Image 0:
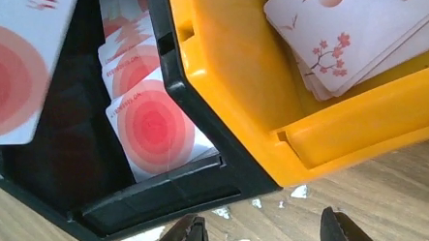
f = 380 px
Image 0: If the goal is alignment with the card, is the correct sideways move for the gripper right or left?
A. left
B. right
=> B.
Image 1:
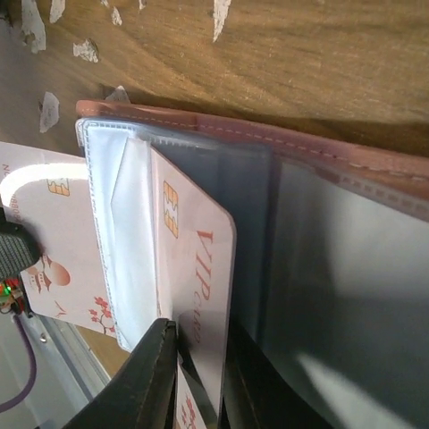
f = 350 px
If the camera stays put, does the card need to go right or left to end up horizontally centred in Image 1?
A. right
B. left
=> A.
